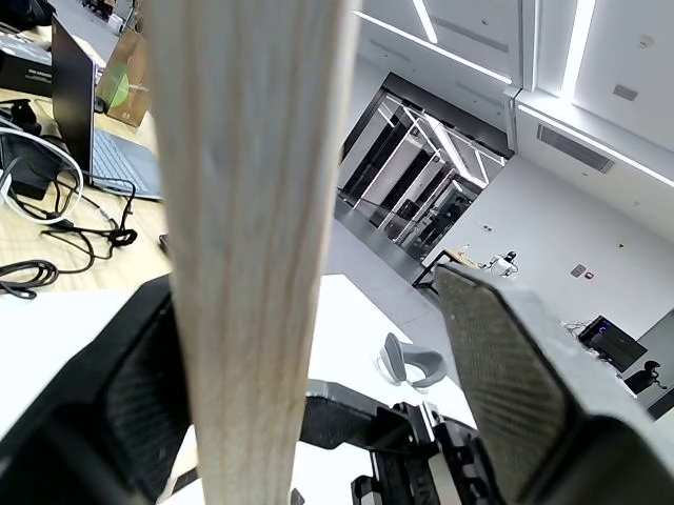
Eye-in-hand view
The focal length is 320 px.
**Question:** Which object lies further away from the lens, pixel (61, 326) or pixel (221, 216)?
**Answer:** My answer is pixel (61, 326).

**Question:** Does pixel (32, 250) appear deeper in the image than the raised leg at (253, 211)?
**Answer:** yes

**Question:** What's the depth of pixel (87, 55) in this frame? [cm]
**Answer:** I'd say 56.0 cm.

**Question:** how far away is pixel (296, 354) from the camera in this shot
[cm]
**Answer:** I'd estimate 6.2 cm.

